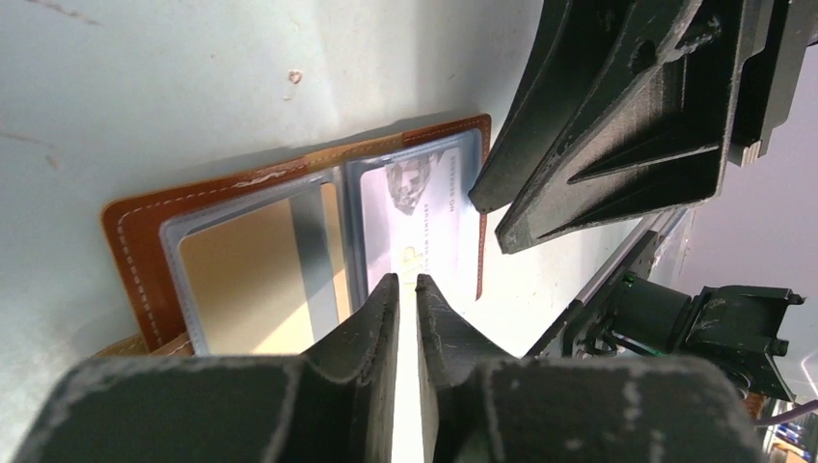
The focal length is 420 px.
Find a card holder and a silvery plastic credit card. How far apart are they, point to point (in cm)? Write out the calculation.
Card holder: pixel (302, 207), depth ≈ 13.3 cm
Silvery plastic credit card: pixel (419, 226), depth ≈ 17.3 cm
Gap in the image plane ≈ 3.9 cm
Depth gap = 17.3 - 13.3 = 4.0 cm
Total distance = sqrt(gap in the image plane^2 + depth gap^2) = sqrt(3.9^2 + 4.0^2) = 5.6 cm
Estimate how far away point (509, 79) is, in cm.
20.5
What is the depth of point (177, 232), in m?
0.109
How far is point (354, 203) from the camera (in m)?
0.147
